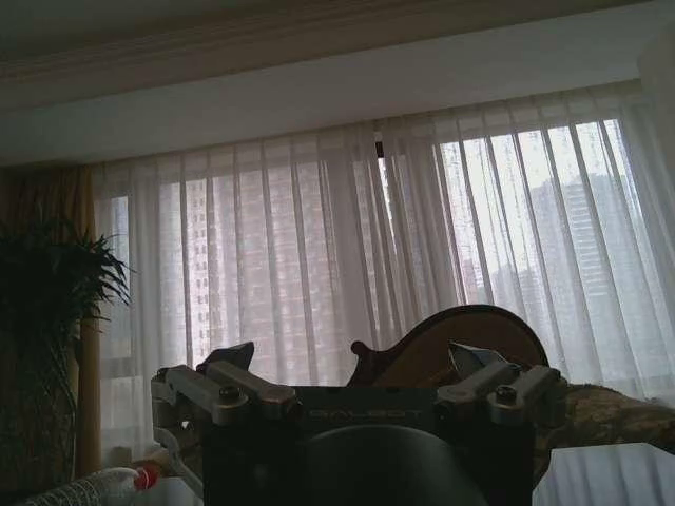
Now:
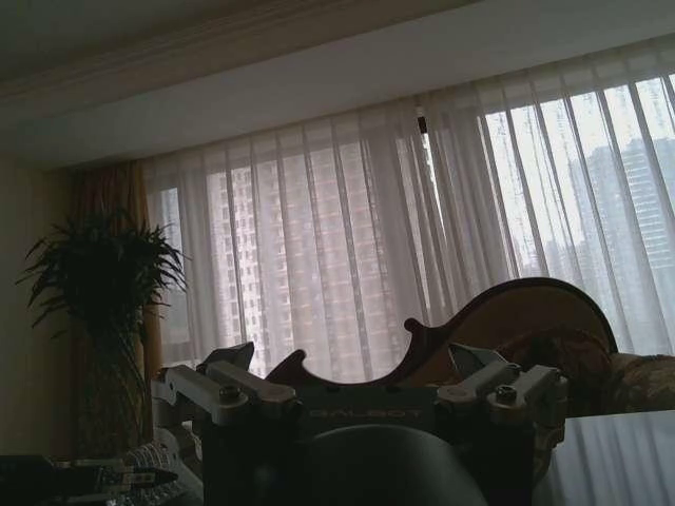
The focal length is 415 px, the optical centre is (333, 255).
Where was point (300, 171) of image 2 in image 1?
[256, 186]
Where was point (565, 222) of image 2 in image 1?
[510, 252]
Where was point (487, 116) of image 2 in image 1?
[442, 145]
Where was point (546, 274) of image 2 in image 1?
[492, 301]
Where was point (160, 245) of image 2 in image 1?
[104, 255]
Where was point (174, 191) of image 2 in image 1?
[124, 199]
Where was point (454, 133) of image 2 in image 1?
[409, 159]
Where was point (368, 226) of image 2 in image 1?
[322, 244]
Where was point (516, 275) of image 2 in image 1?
[463, 301]
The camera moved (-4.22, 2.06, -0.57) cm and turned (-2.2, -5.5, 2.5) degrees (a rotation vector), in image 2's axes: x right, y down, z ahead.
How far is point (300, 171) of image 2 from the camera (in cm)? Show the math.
In image 1: (256, 186)
Lens distortion: small
Corrected for the turn = (256, 186) rotated by (2.2, 5.5, -2.5) degrees = (293, 173)
Disparity in x = 293 - 300 = -7 px, too small to triangulate
Estimated depth ≈ 266.7 cm
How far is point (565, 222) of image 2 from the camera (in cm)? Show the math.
In image 1: (510, 252)
Lens distortion: small
Corrected for the turn = (510, 252) rotated by (2.2, 5.5, -2.5) degrees = (559, 227)
Disparity in x = 559 - 565 = -6 px, too small to triangulate
Estimated depth ≈ 230.0 cm
